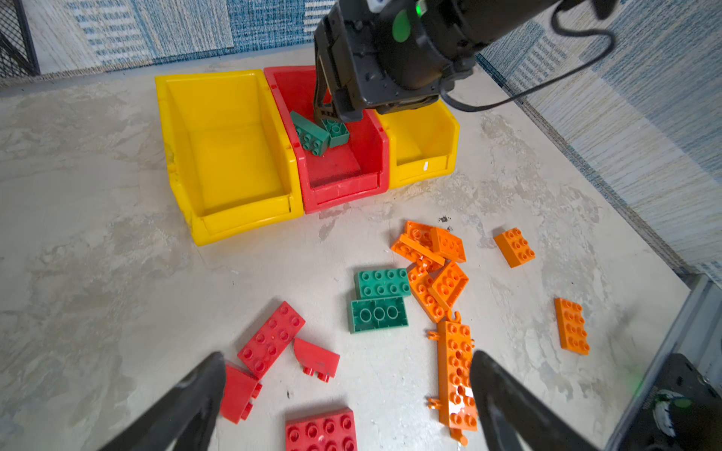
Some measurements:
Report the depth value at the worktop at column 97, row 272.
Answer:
261 millimetres
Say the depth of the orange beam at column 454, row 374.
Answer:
274 millimetres
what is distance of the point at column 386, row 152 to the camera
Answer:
324 millimetres
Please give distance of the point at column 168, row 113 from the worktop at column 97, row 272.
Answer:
172 millimetres
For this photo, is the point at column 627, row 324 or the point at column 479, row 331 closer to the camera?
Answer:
The point at column 479, row 331
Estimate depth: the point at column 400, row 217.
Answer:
370 millimetres
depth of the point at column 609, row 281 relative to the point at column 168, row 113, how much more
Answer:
138 millimetres
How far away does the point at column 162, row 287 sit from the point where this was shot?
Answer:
269 millimetres
